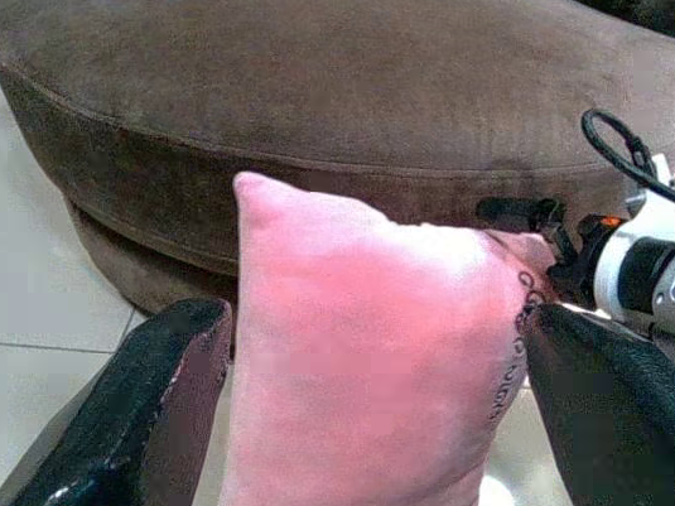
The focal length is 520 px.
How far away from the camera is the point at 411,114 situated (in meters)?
0.379

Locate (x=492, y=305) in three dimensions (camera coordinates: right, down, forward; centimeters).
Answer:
(10.4, 3.6, 34.4)

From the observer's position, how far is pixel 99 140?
0.421 metres

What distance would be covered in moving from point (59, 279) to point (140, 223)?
13.32 inches

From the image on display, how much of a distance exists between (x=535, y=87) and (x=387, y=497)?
1.088ft

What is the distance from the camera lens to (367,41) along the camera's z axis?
0.413 metres

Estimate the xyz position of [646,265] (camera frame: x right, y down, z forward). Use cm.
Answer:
(17.5, 0.7, 28.9)

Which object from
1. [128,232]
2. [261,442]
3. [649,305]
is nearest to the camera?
[649,305]

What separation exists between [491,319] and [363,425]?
0.113 meters

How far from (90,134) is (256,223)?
0.176m

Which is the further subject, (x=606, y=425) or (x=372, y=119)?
(x=372, y=119)

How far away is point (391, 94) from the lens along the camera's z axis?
0.385 metres

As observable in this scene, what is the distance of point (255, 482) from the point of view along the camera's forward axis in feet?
1.228

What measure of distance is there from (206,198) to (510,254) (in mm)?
240

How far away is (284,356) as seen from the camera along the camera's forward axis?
350 mm

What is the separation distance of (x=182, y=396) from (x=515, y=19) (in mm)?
492

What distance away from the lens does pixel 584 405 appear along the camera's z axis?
0.079 m

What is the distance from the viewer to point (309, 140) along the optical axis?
0.375 meters

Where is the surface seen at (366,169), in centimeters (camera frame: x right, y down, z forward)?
(2.1, -6.1, 37.9)

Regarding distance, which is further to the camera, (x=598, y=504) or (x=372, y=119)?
(x=372, y=119)

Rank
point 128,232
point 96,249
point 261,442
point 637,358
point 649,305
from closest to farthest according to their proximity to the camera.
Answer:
point 637,358 < point 649,305 < point 261,442 < point 128,232 < point 96,249

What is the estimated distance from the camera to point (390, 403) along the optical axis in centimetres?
34.5

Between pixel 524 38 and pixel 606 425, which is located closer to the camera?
pixel 606 425
